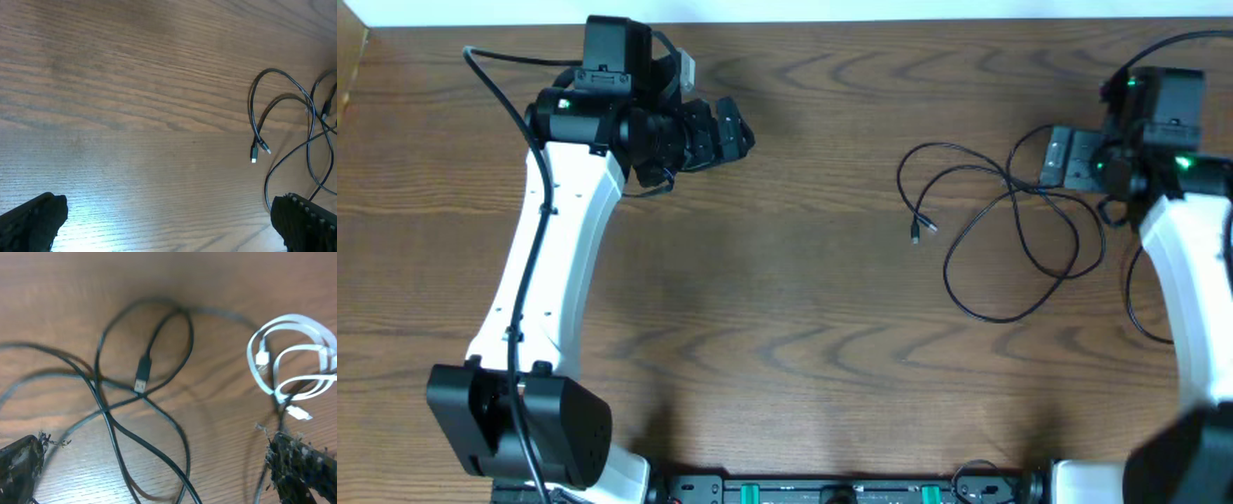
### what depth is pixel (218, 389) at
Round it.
29 cm

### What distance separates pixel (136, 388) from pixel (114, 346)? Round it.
6 cm

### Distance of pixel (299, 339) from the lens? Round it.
31 cm

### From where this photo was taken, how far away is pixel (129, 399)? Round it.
27 cm

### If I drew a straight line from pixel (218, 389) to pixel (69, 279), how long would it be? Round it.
24 cm

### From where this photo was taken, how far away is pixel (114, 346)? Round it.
28 cm

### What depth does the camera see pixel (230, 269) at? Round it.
31 cm

